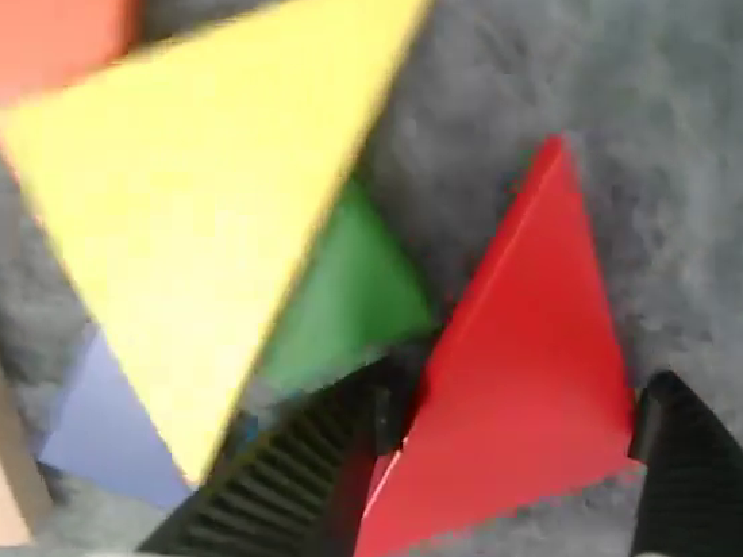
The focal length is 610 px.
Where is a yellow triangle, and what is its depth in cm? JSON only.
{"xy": [180, 175], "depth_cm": 9.8}
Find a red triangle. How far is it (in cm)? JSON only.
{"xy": [522, 422], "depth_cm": 12.0}
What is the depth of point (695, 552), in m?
0.079
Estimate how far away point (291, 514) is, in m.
0.086
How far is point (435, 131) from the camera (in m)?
0.107
